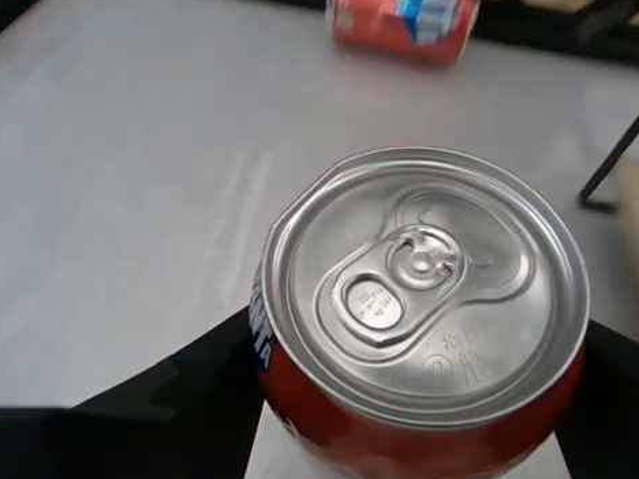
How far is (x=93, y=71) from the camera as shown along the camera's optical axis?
0.353 meters

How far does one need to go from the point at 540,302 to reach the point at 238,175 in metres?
0.247

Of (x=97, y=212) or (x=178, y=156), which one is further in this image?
(x=178, y=156)

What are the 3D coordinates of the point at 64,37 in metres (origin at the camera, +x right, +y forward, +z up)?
(-0.209, 0.377, 0.166)

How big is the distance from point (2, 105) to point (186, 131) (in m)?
0.127

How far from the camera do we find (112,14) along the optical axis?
403mm

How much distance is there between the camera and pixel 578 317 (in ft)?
0.240

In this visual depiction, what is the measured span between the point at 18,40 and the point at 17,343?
0.272 meters

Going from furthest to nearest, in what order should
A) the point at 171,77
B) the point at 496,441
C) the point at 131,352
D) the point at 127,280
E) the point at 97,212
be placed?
the point at 171,77
the point at 97,212
the point at 127,280
the point at 131,352
the point at 496,441

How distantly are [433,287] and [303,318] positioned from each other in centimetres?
2.4

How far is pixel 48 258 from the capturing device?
0.251 m

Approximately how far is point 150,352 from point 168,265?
0.169 feet

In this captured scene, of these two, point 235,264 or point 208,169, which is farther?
point 208,169

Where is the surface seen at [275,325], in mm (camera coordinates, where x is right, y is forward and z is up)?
(-7, 76, -15)

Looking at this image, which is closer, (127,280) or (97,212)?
(127,280)

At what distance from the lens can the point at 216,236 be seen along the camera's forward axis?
0.879 feet

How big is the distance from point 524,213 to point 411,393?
0.042 metres

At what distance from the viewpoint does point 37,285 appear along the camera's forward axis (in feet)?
0.788

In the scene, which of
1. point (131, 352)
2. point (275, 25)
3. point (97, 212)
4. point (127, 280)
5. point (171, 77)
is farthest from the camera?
point (275, 25)

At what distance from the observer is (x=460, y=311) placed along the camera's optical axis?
7.6cm

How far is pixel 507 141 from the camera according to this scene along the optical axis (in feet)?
1.124

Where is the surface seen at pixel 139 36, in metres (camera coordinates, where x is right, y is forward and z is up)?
(-0.152, 0.387, 0.173)

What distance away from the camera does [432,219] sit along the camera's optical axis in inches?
3.31
